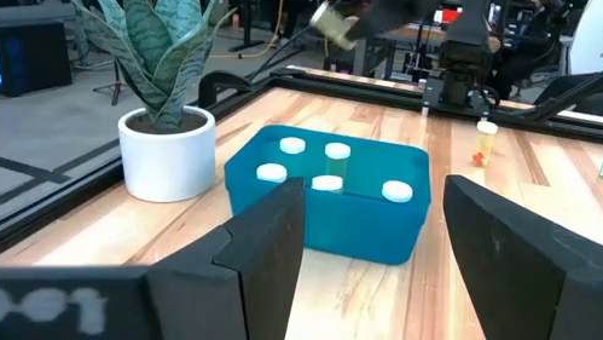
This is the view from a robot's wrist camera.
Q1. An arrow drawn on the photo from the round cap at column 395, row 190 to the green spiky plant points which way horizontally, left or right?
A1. Left.

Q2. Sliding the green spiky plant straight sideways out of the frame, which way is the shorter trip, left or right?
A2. Left.

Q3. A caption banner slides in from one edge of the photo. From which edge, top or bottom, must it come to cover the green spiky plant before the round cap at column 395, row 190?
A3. Top.

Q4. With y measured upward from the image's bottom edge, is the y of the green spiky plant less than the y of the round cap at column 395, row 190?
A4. No.

